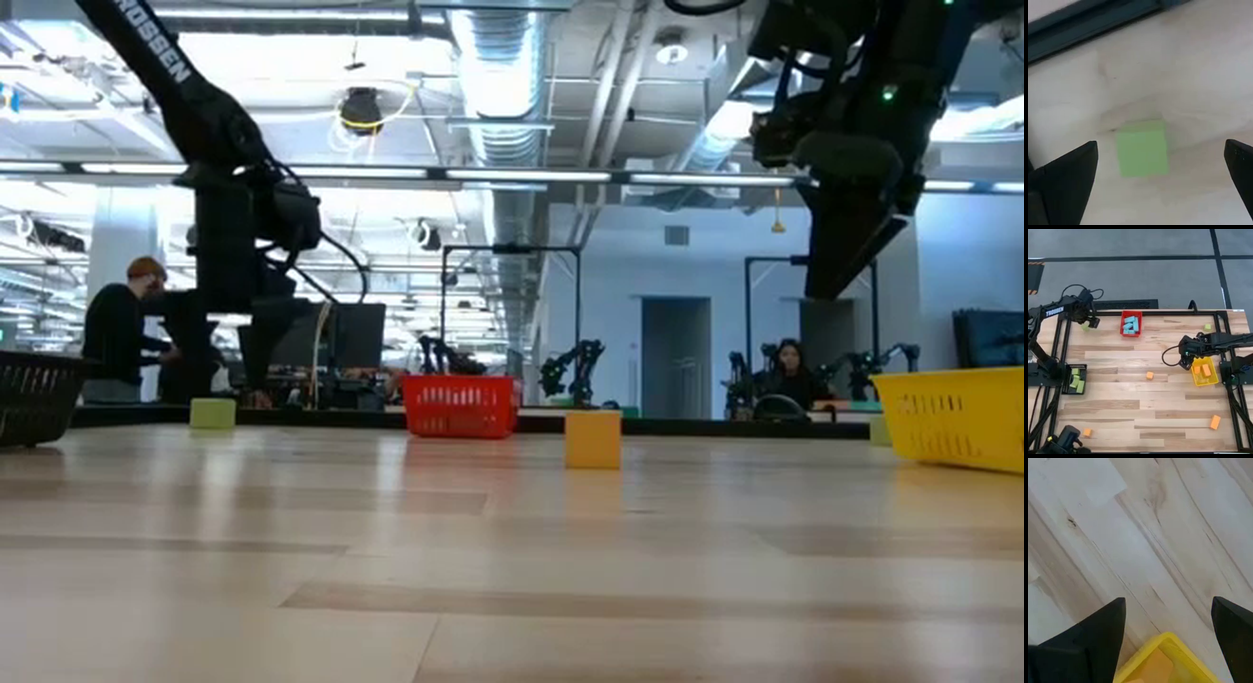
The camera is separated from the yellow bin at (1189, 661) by 16.9 centimetres.
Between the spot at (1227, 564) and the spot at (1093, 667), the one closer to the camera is the spot at (1093, 667).
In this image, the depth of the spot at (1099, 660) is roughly 6.7 centimetres.
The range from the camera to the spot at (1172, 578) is 22.3 centimetres.
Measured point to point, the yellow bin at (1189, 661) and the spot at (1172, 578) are 8.8 centimetres apart.
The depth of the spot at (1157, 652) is 21.0 centimetres.
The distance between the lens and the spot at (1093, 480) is 22.3 centimetres.
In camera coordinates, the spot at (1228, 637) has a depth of 8.4 centimetres.
